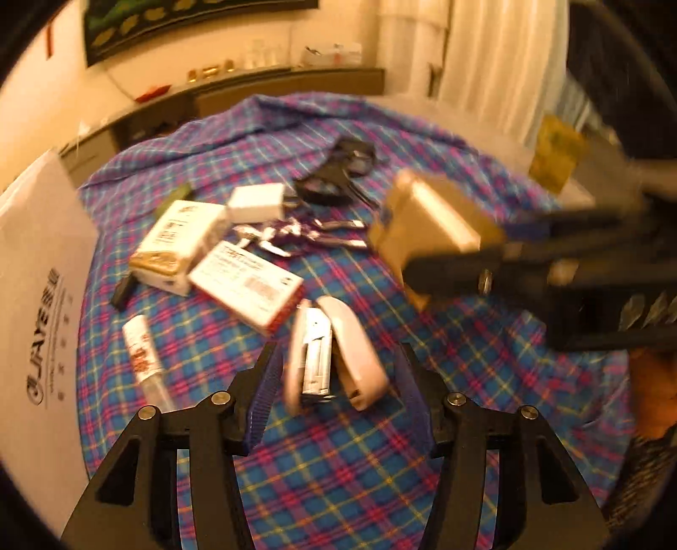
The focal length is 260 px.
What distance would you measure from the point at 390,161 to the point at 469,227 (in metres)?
0.210

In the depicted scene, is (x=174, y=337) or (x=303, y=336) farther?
(x=174, y=337)

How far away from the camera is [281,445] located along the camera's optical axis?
106 mm

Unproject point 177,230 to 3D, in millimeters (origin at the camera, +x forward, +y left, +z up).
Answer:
(162, 114, 36)

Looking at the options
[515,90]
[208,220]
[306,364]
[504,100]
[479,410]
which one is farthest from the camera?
[504,100]

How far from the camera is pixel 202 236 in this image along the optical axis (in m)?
0.166

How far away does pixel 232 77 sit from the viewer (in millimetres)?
959

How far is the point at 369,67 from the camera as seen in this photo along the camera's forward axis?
1.206 meters

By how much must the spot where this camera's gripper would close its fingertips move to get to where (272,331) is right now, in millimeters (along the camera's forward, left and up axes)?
(10, 35, 6)

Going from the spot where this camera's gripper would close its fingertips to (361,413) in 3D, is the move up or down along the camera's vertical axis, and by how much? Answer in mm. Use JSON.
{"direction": "down", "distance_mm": 31}

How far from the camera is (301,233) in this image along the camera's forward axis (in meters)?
0.175

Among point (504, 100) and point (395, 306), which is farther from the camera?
point (504, 100)

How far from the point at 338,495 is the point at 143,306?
0.172 meters

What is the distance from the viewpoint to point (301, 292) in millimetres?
154

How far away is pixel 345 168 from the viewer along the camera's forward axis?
0.669 ft

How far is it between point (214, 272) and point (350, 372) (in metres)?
0.103

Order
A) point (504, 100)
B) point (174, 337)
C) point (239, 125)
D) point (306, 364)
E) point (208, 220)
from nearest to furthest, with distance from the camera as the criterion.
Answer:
point (306, 364)
point (174, 337)
point (208, 220)
point (239, 125)
point (504, 100)

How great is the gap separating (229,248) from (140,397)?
114 millimetres

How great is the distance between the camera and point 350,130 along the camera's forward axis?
292mm

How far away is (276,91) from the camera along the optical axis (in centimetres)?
111.0

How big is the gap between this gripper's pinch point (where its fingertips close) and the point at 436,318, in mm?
66

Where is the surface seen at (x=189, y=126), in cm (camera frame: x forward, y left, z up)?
(34.2, 25.1, 26.6)

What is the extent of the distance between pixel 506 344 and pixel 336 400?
4.34 inches

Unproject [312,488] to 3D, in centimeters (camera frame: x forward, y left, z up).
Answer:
(9.3, 1.0, -9.7)

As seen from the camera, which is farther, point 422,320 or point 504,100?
point 504,100

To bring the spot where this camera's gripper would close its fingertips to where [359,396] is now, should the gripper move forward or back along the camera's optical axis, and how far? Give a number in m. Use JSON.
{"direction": "back", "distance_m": 0.026}

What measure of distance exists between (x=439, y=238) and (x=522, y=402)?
11.4 centimetres
